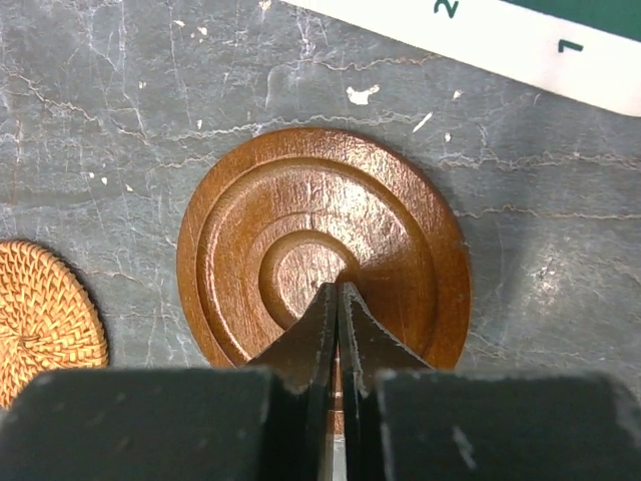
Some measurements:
Estimate the distance from the camera to the spot at (354, 160). Roughly is fine. Say it as you would aloud. Answer: one hundred forty millimetres
Estimate the distance from the camera to the spot at (72, 456). Roughly is fine. Say it as you would aloud. Answer: thirty-one millimetres
Estimate the distance from the camera to the spot at (598, 411). Roughly is fine. Say it as you would aloud. Answer: thirty-one millimetres
Estimate the distance from the camera to the spot at (455, 138). Roughly is fine. Say it as you would aloud. Answer: one hundred thirty-three millimetres
Estimate the distance from the camera to the spot at (437, 188). Roughly is fine. Say it as you would aloud. Answer: one hundred thirty-five millimetres
Estimate the distance from the camera to the spot at (272, 187). Roughly is fine. Say it as you would aloud. Answer: one hundred fifty-two millimetres
Quick one: depth of the spot at (311, 153)? Roughly is fine. Say it as you would aloud. Answer: one hundred forty-five millimetres
What's the as-the-crow-flies distance from the spot at (311, 153) to the spot at (437, 188)? Roughly is fine. Say it as you would aloud. Answer: forty-three millimetres
